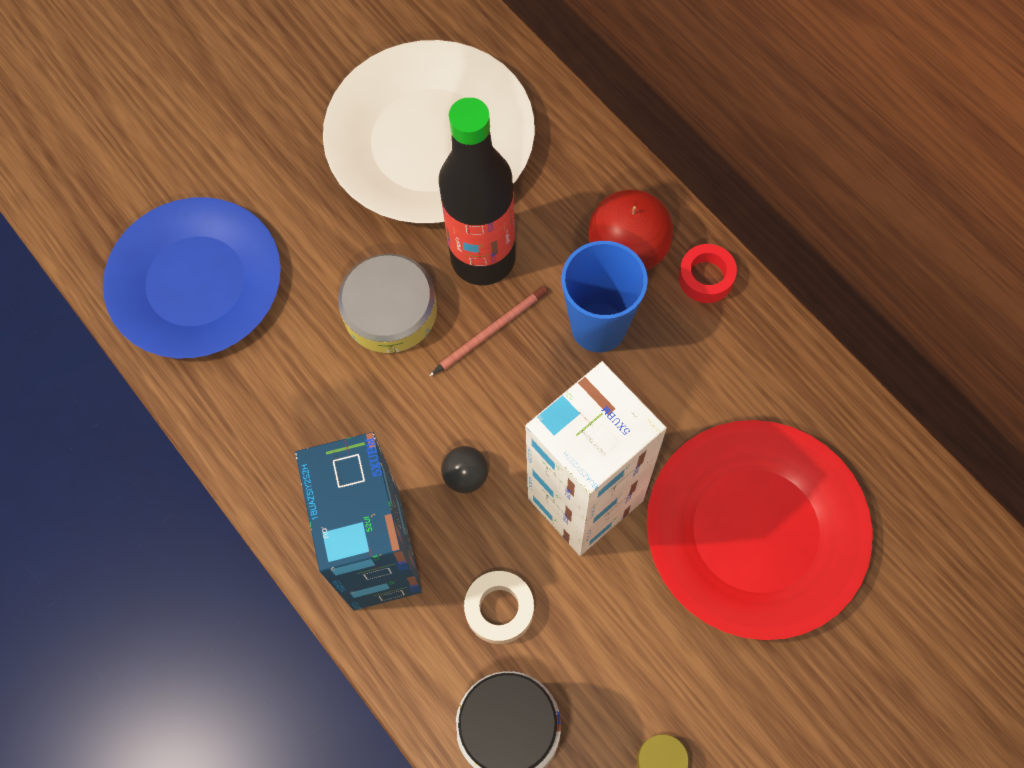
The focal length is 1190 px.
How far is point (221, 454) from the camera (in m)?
1.03
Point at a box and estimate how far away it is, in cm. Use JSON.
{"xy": [357, 521], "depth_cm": 83.6}
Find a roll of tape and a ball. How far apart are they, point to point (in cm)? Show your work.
Roll of tape: at (489, 586), depth ≈ 96.3 cm
Ball: at (464, 469), depth ≈ 97.7 cm
Difference across the image ≈ 9.6 cm
Depth difference = 97.7 − 96.3 = 1.4 cm
Straight-line distance = √(difference across the image² + depth difference²) = √(9.6² + 1.4²) = 9.7 cm
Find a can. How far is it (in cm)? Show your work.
Pixel: (388, 303)
Opposite edges: (375, 255), (399, 351)
Size in the image = √((399 − 375)² + (351 − 255)²) = 99 px
Actual size ≈ 8.9 cm
Depth = focal length × actual size ÷ size in the image = 1190 × 8.9 ÷ 99 = 107.0 cm
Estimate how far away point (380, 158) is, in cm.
112.1
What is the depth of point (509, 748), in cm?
84.3
